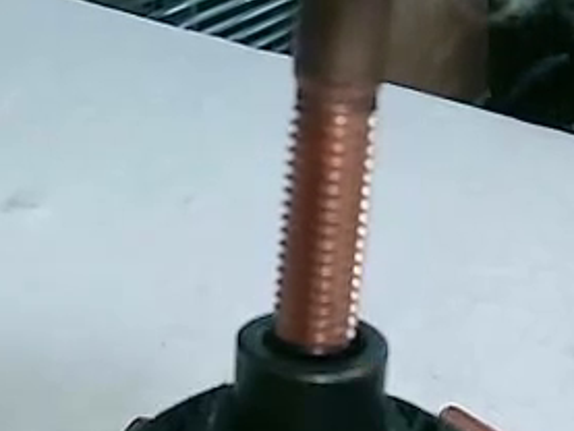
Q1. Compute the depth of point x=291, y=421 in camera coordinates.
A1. 114 millimeters.

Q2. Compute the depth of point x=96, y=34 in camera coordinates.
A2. 551 millimeters.

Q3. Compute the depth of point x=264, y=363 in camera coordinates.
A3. 114 millimeters.

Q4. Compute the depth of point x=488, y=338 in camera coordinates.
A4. 311 millimeters.

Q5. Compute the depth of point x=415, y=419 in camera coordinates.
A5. 124 millimeters.

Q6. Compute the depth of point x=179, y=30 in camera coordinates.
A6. 558 millimeters.

